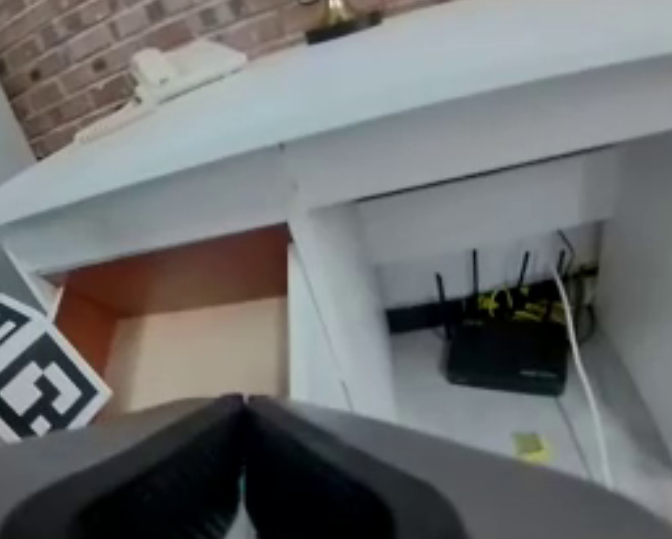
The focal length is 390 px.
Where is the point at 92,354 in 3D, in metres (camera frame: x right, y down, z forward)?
(-0.282, 0.110, 0.414)

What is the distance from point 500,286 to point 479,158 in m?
0.754

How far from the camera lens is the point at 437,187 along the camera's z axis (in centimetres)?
74.9

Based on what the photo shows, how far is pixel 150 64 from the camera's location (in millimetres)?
492

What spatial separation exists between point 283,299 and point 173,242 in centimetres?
15.2

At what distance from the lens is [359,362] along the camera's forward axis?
0.467 meters

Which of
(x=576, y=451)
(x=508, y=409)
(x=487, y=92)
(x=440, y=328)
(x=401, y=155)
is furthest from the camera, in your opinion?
(x=440, y=328)

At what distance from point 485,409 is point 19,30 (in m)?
1.348

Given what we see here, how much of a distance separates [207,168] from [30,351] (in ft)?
0.559

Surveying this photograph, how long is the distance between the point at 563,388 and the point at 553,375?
1.46 inches

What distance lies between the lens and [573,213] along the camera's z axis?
2.572ft

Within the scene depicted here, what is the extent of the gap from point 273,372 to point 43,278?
27.5 centimetres

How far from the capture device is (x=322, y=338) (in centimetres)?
35.6

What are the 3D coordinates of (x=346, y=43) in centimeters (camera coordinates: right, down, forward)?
(2.2, -28.5, 45.4)

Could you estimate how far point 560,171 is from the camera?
28.72 inches

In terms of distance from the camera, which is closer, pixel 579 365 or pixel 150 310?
pixel 150 310

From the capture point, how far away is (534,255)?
888 millimetres

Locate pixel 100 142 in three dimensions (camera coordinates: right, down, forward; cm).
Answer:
(-24.6, -13.0, 35.2)

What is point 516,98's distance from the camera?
23.3 centimetres

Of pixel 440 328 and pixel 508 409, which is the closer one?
pixel 508 409

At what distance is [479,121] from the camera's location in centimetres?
24.5

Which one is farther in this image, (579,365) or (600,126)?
(579,365)

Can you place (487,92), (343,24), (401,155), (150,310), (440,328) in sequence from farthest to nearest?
(440,328)
(343,24)
(150,310)
(401,155)
(487,92)
